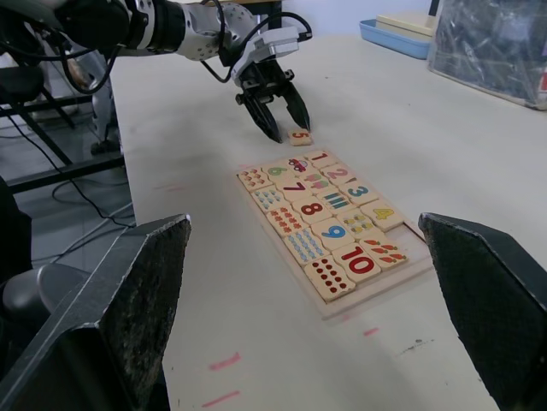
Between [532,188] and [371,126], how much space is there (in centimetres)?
20.2

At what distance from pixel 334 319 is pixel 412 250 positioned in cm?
9.9

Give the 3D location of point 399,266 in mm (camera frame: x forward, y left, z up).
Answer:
(270, -102, -51)

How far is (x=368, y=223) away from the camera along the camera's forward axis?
1.009ft

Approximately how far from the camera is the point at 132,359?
0.06 m

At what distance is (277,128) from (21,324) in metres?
0.37

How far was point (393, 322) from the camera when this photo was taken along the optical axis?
0.23m

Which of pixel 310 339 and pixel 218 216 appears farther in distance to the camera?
pixel 218 216

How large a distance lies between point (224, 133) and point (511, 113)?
426 mm

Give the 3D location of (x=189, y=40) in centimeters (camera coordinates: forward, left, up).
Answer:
(42.5, 10.8, 20.9)

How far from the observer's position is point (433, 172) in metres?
0.38

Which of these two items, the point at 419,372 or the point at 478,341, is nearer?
the point at 478,341

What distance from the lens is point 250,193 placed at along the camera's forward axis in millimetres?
346

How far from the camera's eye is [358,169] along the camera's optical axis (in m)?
0.38

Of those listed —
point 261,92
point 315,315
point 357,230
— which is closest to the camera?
point 315,315

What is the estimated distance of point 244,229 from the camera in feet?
1.01

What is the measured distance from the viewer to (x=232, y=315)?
24.0cm

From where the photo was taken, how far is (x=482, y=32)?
1.734 feet

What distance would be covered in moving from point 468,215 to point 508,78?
0.34 m

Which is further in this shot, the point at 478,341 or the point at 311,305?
the point at 311,305

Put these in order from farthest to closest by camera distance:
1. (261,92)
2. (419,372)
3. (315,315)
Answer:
(261,92) > (315,315) > (419,372)

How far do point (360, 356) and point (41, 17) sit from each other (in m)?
0.41

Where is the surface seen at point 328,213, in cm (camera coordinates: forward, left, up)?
(31.9, -5.2, -0.9)
